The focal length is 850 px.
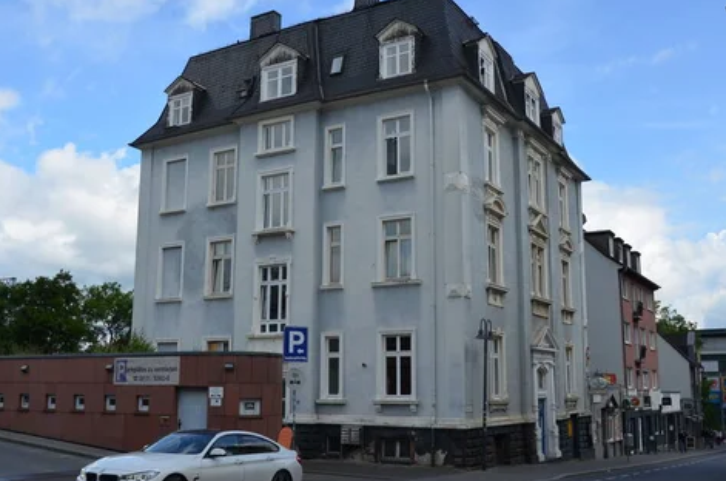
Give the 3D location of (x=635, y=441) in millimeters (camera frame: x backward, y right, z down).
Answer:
(-54732, 17593, 12967)

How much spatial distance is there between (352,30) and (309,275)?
9.60 metres

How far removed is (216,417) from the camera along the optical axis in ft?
73.2

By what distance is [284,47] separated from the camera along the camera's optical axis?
106ft

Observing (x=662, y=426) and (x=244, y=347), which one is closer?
(x=244, y=347)

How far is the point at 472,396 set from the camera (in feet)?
88.6

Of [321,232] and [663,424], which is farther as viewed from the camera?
[663,424]

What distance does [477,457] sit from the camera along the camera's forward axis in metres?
26.9

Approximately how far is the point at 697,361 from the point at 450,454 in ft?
199

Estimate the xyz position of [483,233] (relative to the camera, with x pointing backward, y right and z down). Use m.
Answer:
(-29.24, 4.14, -0.24)

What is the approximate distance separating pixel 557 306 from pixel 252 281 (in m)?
13.2

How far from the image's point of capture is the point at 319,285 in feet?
98.3

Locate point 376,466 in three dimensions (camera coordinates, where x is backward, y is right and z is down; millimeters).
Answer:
(-26341, 431, 7009)

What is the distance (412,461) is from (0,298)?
184ft

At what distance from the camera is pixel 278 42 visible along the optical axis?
32674 millimetres

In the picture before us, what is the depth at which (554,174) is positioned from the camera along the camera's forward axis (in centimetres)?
3767

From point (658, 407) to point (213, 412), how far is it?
43857mm

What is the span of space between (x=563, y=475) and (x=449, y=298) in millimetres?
6420

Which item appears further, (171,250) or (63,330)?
(63,330)

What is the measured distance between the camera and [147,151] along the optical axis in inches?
1431

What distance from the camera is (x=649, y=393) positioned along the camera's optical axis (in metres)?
57.7
